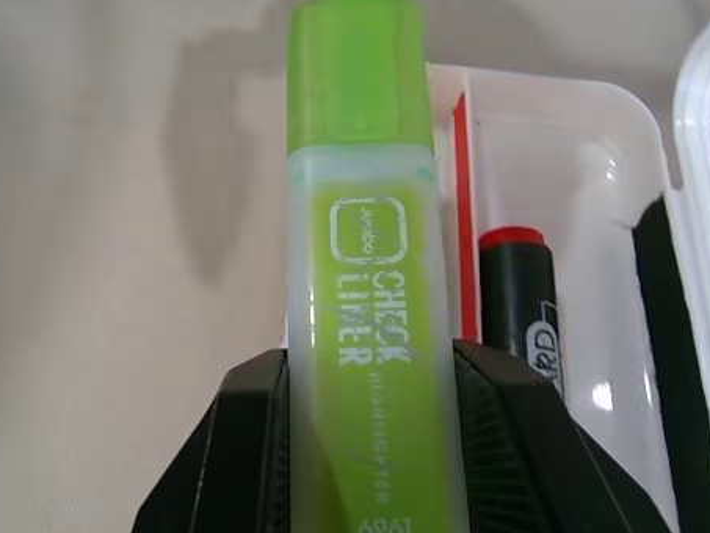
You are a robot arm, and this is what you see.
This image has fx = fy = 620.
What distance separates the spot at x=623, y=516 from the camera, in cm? 6 cm
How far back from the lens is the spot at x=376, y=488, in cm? 8 cm
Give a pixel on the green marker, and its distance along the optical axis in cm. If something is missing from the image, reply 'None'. x=364, y=326, 9 cm
